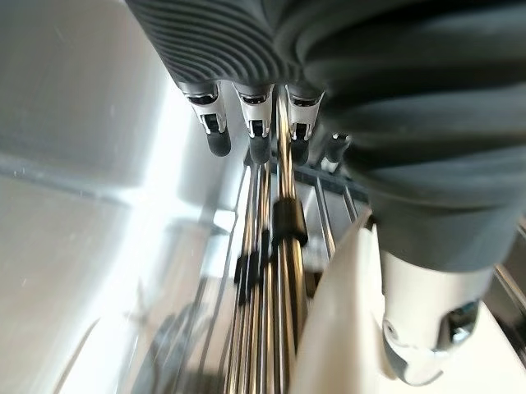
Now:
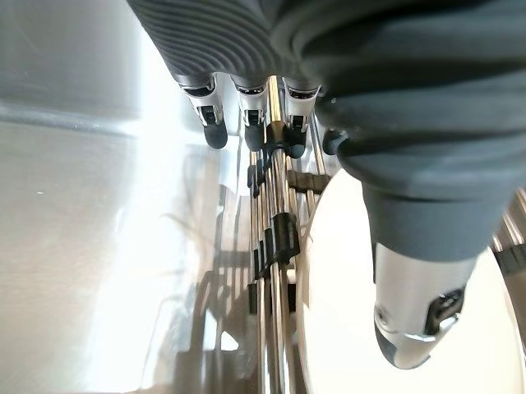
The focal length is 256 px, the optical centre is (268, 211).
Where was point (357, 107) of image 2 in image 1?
on the gripper
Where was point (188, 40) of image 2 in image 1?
on the gripper
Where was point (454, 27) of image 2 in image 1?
on the gripper
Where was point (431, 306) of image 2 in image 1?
on the gripper
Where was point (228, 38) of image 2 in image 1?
on the gripper
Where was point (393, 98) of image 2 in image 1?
on the gripper
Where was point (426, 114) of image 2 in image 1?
on the gripper
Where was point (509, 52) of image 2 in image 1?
on the gripper
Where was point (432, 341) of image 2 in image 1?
on the gripper
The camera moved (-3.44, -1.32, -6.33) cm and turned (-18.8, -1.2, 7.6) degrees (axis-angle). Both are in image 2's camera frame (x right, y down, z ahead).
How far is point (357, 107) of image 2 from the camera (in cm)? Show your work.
Match in image 1: it moves with the camera, so can't triangulate
Estimated depth ≈ 5.5 cm
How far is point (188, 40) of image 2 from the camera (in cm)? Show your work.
Match in image 1: it moves with the camera, so can't triangulate
Estimated depth ≈ 7.7 cm
